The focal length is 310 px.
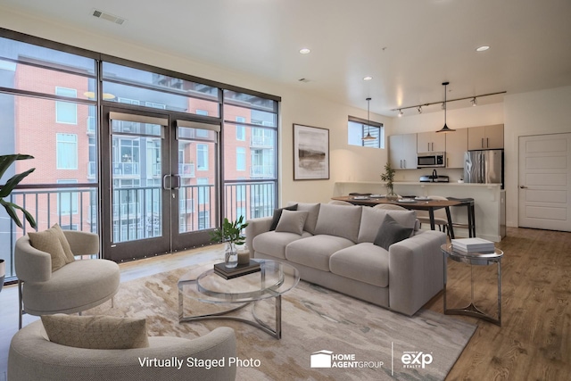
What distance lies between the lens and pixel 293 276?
2453 mm

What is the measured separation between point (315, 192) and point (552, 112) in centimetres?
501

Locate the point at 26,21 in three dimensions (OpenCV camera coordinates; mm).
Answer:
(-2777, -1807, 3299)

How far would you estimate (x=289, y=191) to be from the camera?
6.12 m

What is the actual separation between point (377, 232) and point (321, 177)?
3.65 meters

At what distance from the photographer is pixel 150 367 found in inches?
34.6

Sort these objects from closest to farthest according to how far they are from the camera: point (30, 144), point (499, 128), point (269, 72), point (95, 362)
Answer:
point (95, 362)
point (30, 144)
point (269, 72)
point (499, 128)

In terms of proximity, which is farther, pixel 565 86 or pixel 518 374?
pixel 565 86

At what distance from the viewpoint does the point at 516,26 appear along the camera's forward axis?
11.6 ft

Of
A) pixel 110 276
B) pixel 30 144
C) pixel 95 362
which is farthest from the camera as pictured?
pixel 30 144

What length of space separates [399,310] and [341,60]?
11.8 feet

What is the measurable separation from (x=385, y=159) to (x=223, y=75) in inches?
222

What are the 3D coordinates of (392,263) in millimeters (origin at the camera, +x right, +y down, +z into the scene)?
(889, 610, 2568)

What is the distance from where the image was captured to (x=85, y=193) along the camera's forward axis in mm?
3930

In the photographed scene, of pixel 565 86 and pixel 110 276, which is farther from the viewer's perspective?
pixel 565 86

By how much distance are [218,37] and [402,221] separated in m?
3.11

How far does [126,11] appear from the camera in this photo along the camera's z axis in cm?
322

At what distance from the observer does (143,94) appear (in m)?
4.25

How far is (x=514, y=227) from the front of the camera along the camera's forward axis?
6.64m

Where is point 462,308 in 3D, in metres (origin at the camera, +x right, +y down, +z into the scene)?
(1.54, 1.02, 2.68)

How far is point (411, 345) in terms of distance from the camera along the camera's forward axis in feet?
6.91

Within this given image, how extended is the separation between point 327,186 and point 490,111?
4.40m

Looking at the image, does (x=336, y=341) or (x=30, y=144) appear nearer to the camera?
(x=336, y=341)
